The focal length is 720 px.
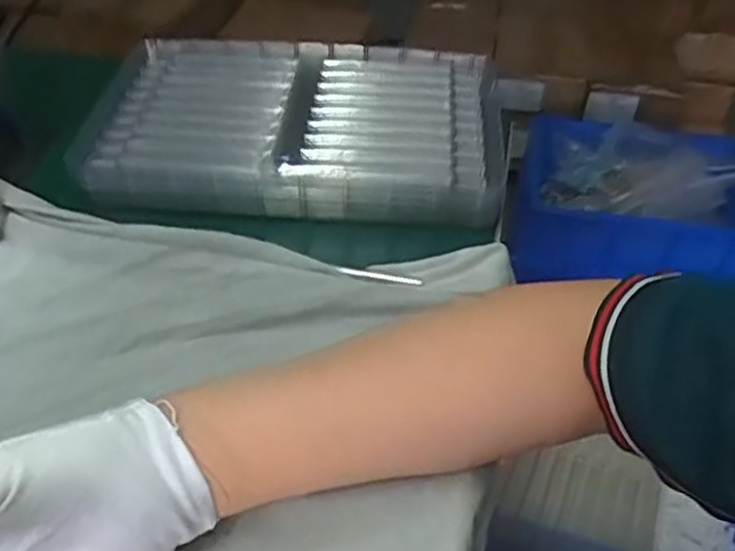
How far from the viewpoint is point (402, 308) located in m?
0.40

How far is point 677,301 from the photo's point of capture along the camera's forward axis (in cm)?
29.5

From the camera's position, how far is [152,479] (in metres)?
0.28

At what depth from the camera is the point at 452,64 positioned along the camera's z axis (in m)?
0.55

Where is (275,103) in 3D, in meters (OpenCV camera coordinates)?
(-0.066, -0.124, 0.519)

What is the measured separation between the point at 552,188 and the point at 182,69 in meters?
0.90

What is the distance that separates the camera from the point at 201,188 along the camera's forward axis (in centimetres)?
45.7

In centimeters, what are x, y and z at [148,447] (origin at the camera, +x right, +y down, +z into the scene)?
(-8.7, 6.8, 28.6)

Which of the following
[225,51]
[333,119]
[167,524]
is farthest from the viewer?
[225,51]

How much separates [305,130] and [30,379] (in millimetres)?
230

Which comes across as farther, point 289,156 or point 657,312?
point 289,156

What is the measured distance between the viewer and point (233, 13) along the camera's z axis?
1.36 meters

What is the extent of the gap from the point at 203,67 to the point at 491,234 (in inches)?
10.25

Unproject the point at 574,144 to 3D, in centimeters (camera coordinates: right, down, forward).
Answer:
(37.9, -24.0, 131.7)

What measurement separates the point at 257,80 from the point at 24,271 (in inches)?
8.54

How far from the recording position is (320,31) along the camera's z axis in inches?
51.50

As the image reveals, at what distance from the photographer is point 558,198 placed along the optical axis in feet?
4.39

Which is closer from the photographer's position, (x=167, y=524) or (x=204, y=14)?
(x=167, y=524)

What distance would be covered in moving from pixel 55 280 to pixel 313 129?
18.9cm

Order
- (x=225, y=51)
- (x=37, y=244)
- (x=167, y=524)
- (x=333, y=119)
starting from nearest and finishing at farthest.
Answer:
(x=167, y=524) → (x=37, y=244) → (x=333, y=119) → (x=225, y=51)

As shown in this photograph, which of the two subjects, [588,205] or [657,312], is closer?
[657,312]

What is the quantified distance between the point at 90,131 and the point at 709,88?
5.574 feet

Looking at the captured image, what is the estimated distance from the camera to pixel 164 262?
0.43 meters
